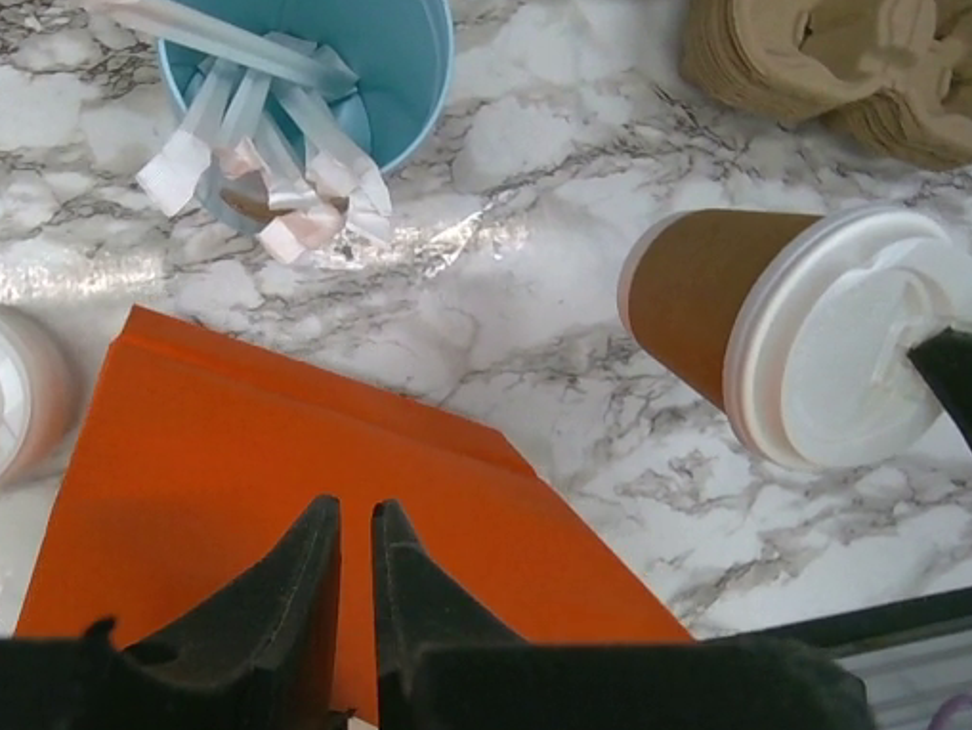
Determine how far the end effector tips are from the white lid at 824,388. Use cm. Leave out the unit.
17.1

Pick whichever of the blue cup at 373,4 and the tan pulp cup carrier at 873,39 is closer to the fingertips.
blue cup

